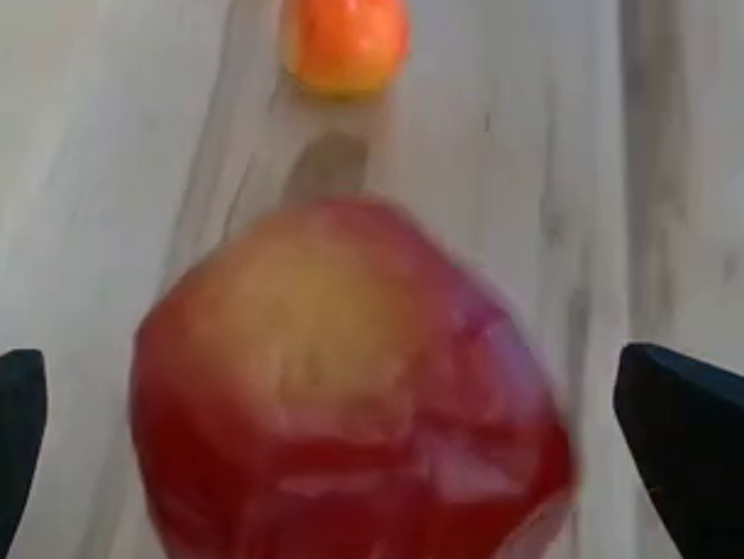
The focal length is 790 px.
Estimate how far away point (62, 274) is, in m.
0.160
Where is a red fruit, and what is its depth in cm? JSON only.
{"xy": [350, 438], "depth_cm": 8.5}
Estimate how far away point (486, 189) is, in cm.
17.4
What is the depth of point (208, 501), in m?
0.087
